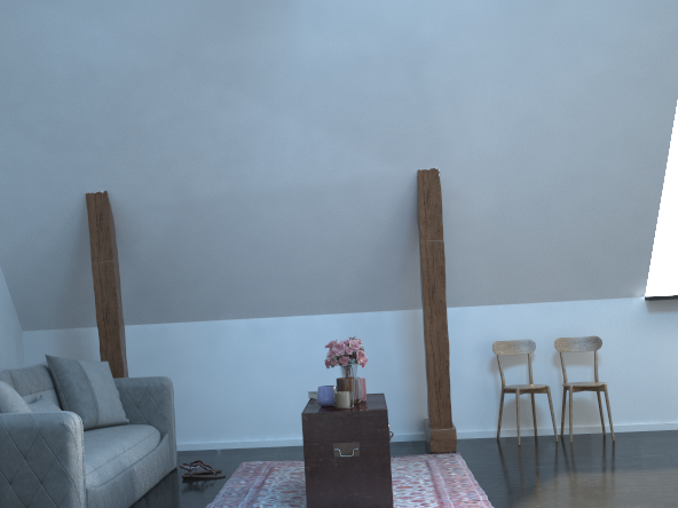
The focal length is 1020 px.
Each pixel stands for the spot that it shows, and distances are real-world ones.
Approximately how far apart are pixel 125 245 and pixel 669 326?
3.90m

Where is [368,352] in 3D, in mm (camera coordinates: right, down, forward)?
(211, 724, 7446)

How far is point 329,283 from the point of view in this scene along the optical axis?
7286 mm

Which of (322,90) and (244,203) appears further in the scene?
(244,203)

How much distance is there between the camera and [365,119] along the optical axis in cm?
647

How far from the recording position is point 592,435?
7268 mm

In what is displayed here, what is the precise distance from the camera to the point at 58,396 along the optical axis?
6.07 meters

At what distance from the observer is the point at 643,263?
7.23 m

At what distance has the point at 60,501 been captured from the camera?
14.0 ft

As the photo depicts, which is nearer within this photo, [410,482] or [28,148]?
[410,482]

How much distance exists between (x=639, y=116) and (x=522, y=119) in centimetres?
72

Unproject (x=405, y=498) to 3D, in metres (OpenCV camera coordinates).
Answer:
(0.34, 1.26, 5.25)

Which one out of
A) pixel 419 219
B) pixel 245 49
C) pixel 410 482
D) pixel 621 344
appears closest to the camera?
pixel 410 482

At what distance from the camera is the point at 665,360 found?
7.39 meters

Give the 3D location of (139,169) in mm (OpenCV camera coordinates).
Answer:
(-1322, -558, 6656)

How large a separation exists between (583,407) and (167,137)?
3508mm

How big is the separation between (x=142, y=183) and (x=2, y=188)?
0.95 m

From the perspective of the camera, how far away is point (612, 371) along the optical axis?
291 inches

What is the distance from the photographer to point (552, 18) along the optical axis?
6086 millimetres

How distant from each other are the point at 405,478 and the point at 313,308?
1918 millimetres

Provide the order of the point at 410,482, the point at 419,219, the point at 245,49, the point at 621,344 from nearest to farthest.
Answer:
the point at 410,482 < the point at 245,49 < the point at 419,219 < the point at 621,344

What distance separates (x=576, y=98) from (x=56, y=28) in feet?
10.5

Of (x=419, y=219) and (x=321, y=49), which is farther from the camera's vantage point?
(x=419, y=219)
